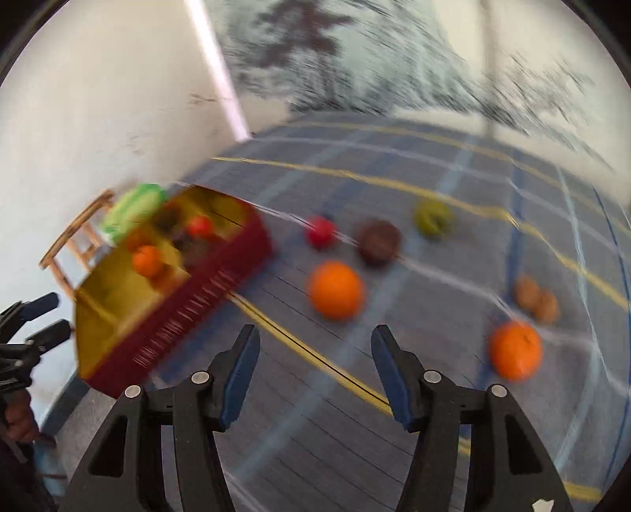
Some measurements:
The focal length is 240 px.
### Find a red tomato and give the pixel.
320,232

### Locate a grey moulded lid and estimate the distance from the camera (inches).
This image doesn't seem to have a grey moulded lid in it.

### Give the pixel coordinates of the green tomato.
432,219

